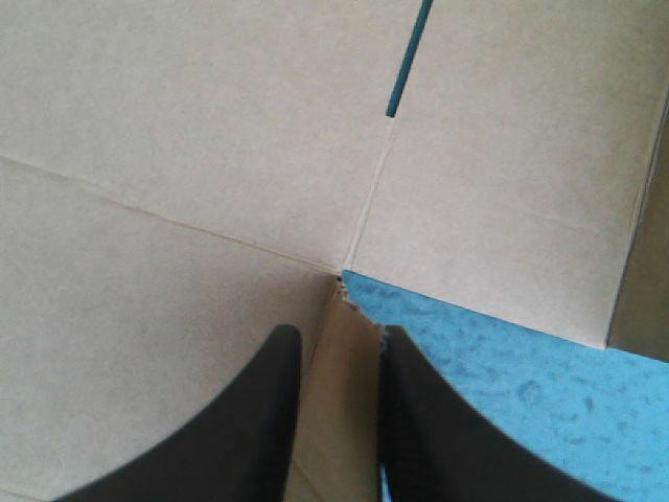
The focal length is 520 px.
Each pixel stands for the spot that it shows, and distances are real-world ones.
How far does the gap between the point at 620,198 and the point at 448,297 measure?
7.9 cm

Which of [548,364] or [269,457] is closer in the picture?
[269,457]

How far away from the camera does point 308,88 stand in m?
0.19

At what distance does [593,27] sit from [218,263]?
0.556 feet

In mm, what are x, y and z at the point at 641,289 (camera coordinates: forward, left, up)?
(196, -116, -23)

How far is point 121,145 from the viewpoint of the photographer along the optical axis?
179 millimetres

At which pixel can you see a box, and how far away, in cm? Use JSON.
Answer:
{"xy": [189, 126], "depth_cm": 18.2}

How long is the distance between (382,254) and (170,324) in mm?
77

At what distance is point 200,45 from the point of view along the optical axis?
0.18m

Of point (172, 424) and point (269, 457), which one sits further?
point (172, 424)

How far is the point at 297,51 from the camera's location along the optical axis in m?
0.19

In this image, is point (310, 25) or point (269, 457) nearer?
point (269, 457)

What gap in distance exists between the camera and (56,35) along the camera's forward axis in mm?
177

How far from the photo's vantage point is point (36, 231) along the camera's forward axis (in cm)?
17.4

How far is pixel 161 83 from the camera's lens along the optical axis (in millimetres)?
181

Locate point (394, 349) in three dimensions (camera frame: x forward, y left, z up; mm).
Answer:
(104, -12, -25)

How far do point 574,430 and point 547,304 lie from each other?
49 mm

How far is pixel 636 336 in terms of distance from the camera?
0.20 meters
